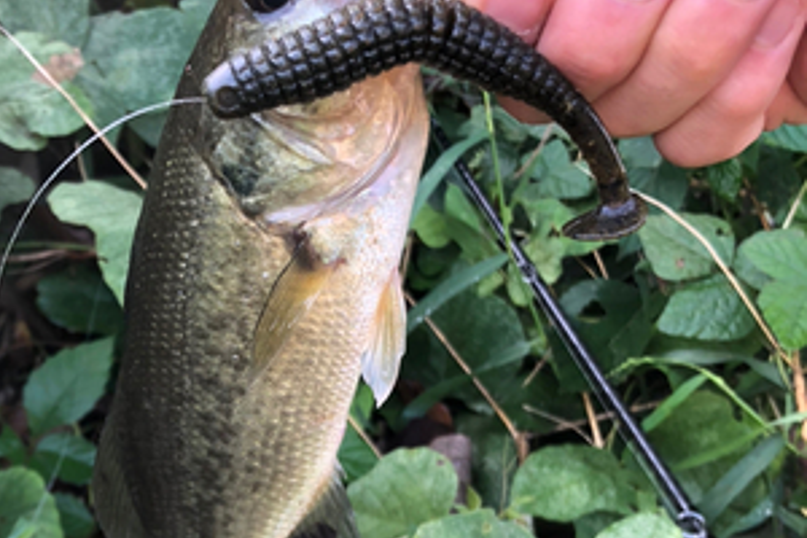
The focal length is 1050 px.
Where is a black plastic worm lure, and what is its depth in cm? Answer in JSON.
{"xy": [431, 47], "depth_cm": 23.1}
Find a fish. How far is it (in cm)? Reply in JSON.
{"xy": [262, 326], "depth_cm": 28.6}
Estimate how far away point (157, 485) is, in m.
0.324
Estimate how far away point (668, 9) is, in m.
0.292
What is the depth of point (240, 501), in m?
0.320
